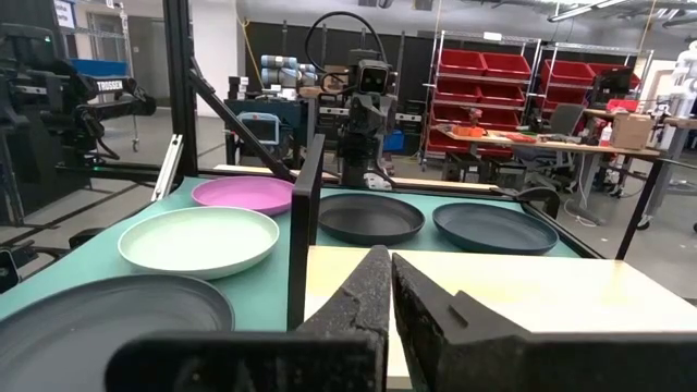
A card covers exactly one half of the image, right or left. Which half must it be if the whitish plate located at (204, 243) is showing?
right

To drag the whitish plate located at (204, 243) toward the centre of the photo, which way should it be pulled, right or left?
right

